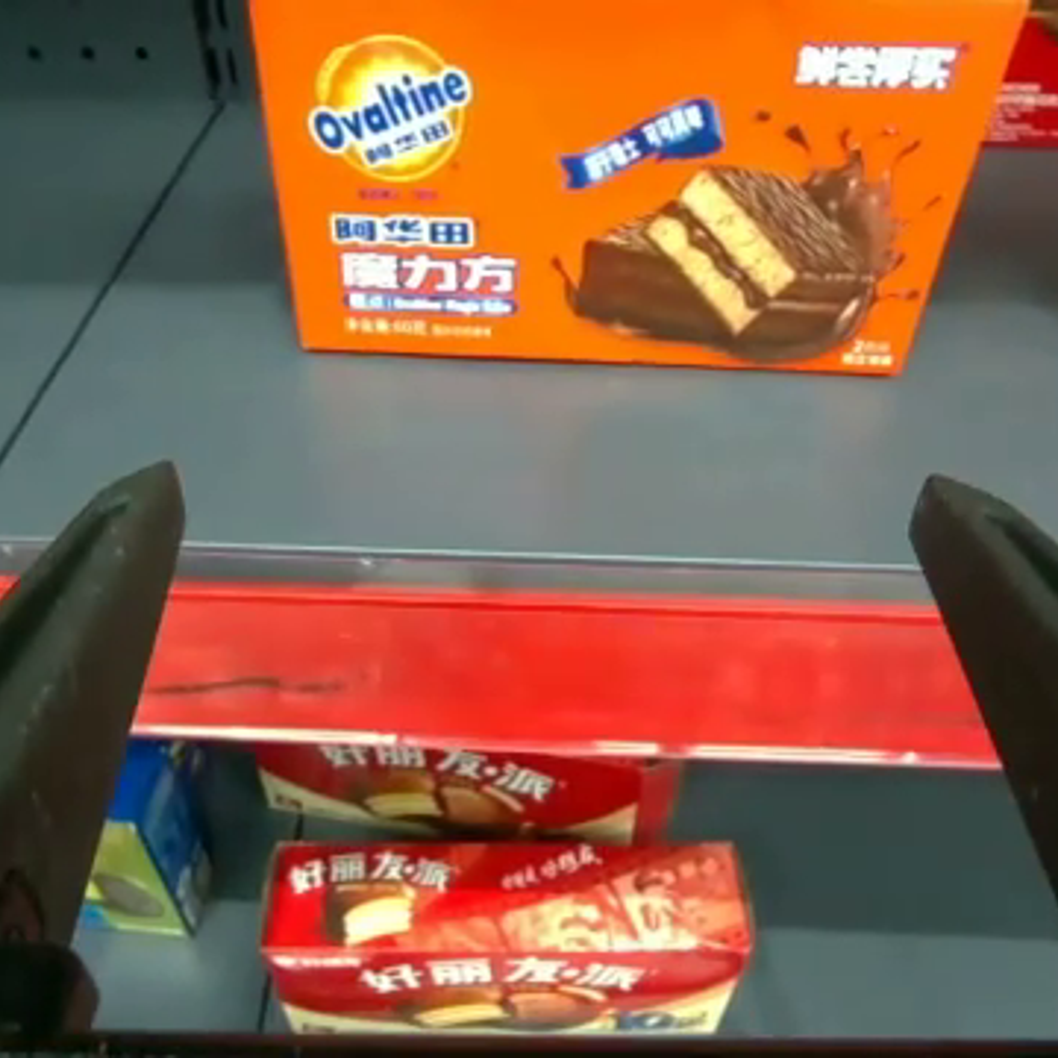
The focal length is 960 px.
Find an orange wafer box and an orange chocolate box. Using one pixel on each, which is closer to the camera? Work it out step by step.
Orange wafer box: at (618, 180), depth ≈ 25.7 cm
Orange chocolate box: at (521, 936), depth ≈ 50.6 cm
Compare the depths: 25.7 < 50.6
Closer: orange wafer box
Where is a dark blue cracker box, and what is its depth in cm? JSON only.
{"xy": [148, 886], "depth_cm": 58.8}
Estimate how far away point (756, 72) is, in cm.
23.3
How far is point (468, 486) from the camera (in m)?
0.255
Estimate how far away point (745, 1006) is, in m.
0.587
